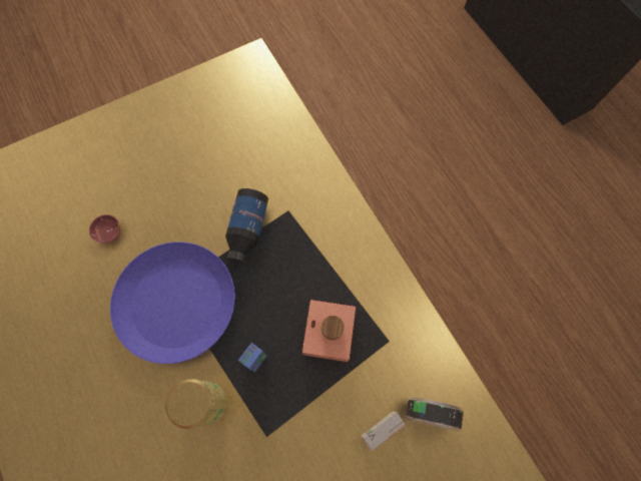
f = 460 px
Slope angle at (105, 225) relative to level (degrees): 2
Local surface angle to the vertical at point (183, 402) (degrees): 90
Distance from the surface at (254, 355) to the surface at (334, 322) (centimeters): 13.5
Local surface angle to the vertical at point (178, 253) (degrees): 55
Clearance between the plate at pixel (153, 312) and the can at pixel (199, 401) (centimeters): 4.0
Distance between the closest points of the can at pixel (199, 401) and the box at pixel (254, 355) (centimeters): 5.3
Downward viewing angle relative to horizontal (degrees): 71
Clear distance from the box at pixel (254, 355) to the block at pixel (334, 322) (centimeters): 6.0
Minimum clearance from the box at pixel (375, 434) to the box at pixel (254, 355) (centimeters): 20.0
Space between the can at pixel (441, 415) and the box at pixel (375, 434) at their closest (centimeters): 0.7
